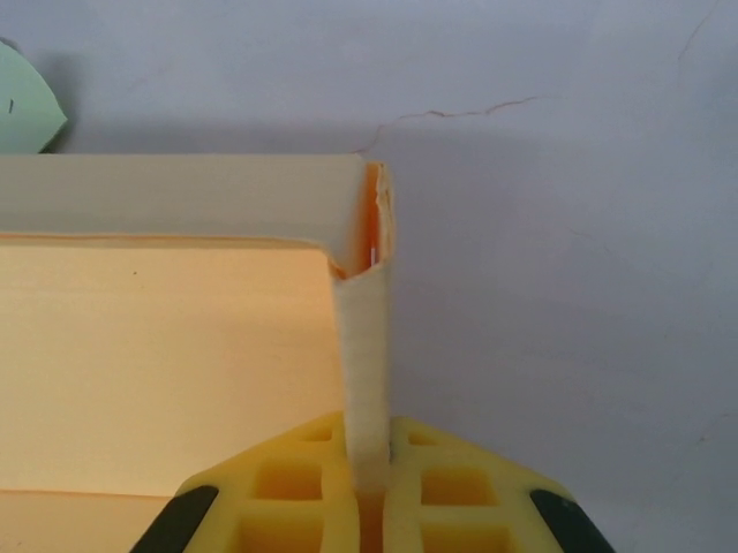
By my estimate, point x=328, y=77 is 22.2 centimetres from the camera.
In this photo, of point x=575, y=377 and point x=412, y=442, the more distant one is point x=575, y=377.
The depth of point x=589, y=504 is 15.0 centimetres.
